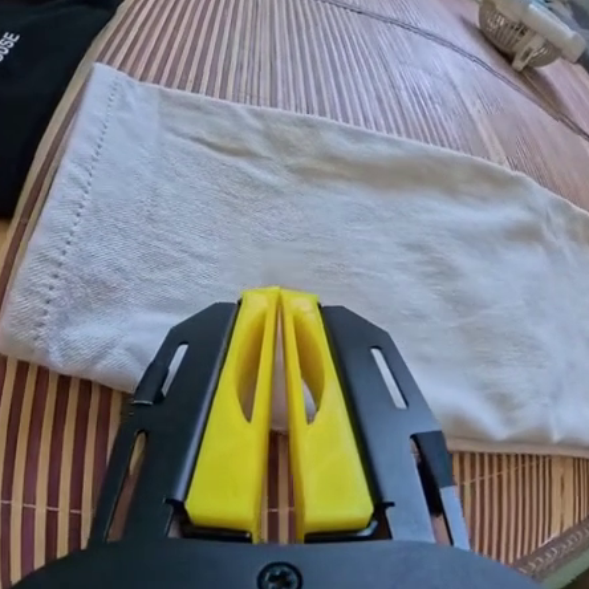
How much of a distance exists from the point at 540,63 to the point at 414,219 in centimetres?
95.1

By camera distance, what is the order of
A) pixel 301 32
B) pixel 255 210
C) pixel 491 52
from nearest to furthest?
pixel 255 210
pixel 301 32
pixel 491 52

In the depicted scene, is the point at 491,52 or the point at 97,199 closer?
the point at 97,199

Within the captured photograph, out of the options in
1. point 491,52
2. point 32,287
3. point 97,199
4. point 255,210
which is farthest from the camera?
point 491,52

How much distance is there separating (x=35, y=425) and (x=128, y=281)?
0.087 m

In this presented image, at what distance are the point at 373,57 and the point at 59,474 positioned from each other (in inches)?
20.45

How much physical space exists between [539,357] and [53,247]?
0.360m

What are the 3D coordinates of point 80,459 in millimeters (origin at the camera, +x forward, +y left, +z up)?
(152, 103, -81)

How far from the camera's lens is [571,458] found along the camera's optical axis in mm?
288

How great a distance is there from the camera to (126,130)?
20.3cm

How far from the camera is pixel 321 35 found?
0.402m

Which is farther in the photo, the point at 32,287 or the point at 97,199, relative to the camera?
the point at 97,199

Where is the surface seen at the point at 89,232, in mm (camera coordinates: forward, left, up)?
(167, 101, 31)

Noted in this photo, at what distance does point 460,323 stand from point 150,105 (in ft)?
0.875

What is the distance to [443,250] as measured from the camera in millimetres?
283

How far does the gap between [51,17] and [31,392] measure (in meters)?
0.328

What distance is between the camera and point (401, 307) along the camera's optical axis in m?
0.247

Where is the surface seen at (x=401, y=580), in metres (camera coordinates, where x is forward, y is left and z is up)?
(0.046, -0.017, -0.044)

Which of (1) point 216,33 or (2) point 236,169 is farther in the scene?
(1) point 216,33

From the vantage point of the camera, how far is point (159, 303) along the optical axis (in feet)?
0.608

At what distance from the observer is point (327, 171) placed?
0.871 feet

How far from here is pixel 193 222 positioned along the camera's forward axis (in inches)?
8.36

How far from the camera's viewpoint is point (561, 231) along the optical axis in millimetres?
380
